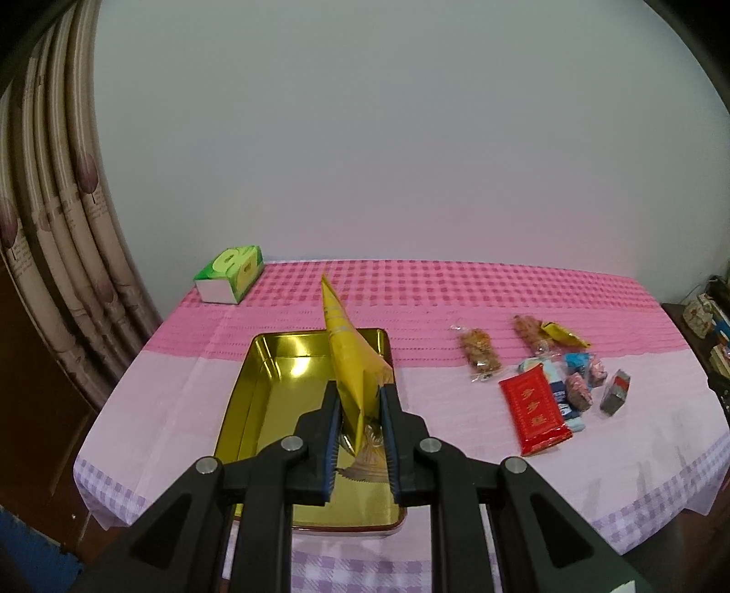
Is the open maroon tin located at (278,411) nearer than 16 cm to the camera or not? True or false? False
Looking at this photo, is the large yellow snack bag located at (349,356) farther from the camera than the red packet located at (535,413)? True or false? False
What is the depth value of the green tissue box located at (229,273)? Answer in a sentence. The green tissue box located at (229,273) has a depth from the camera of 48.2 cm.
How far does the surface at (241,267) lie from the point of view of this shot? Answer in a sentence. In this image, the depth of the surface at (241,267) is roughly 50.6 cm.
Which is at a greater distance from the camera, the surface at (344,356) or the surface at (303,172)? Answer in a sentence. In terms of distance to the camera, between the surface at (344,356) and the surface at (303,172) the larger belongs to the surface at (303,172).
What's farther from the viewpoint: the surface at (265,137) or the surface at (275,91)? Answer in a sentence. For the surface at (265,137) versus the surface at (275,91), the deeper object is the surface at (265,137).
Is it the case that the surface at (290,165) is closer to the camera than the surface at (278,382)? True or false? False
